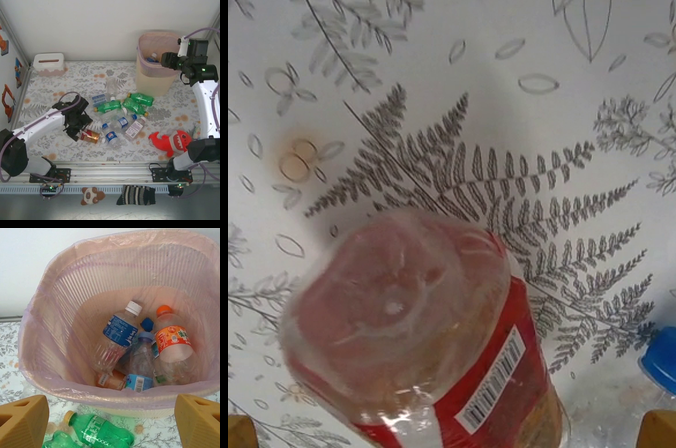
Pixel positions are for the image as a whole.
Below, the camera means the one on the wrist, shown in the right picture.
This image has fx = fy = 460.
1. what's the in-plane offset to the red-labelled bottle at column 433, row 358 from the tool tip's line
left: 0.003m / up: 0.013m
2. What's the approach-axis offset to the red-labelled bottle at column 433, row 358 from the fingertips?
0.008m
